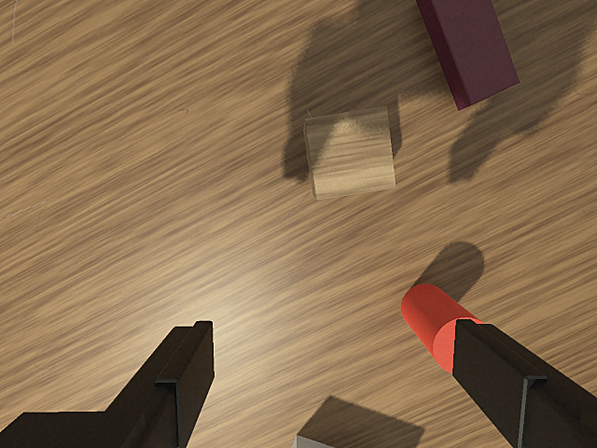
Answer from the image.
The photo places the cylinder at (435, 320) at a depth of 17 cm.
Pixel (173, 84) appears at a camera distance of 19 cm.
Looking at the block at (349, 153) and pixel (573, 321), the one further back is pixel (573, 321).
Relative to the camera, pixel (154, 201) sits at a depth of 20 cm.
